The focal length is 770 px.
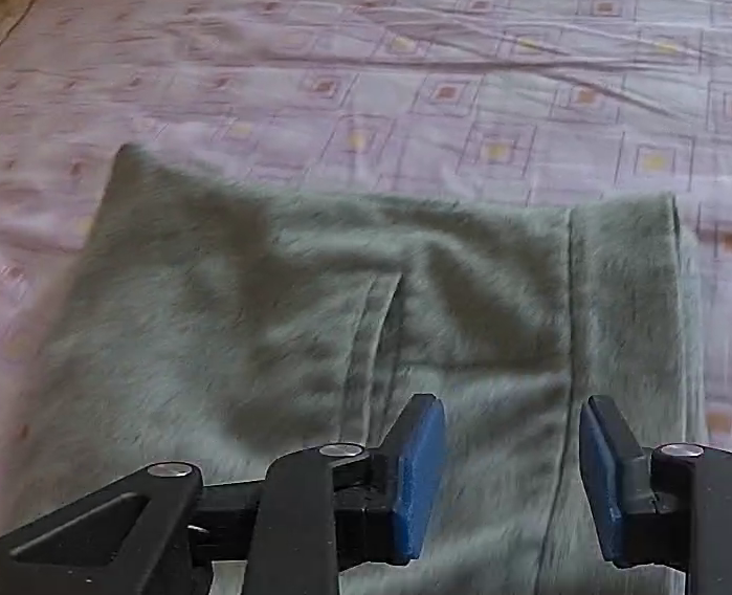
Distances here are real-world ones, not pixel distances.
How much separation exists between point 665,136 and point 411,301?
15.8cm

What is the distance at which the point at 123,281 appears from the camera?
0.359 meters

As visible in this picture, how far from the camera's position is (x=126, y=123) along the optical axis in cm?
49.9

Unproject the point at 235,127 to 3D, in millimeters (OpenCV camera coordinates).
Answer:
(-80, -100, 456)

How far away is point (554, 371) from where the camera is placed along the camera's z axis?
0.259 m

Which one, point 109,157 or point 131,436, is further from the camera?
point 109,157

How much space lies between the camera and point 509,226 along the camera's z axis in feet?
0.976

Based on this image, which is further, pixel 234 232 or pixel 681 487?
pixel 234 232

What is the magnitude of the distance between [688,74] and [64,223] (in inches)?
14.70

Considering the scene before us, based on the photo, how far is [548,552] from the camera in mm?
216

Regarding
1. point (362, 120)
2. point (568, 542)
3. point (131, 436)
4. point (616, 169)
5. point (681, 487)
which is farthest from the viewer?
point (362, 120)

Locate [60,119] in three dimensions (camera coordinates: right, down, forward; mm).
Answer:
(-229, -124, 535)

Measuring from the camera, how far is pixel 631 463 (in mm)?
99

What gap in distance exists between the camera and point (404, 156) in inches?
15.70

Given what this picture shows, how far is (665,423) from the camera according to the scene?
0.757ft

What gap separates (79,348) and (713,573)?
0.325m

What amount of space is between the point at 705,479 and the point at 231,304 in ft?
0.872

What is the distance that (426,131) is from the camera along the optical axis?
406 mm

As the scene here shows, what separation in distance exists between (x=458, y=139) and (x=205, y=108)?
17.7 cm

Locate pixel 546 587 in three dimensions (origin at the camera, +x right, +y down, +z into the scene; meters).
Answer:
(0.049, 0.085, 0.211)

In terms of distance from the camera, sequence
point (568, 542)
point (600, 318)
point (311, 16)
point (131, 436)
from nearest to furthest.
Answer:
point (568, 542)
point (600, 318)
point (131, 436)
point (311, 16)

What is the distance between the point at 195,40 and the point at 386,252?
30.6cm

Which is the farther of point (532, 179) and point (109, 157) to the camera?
point (109, 157)
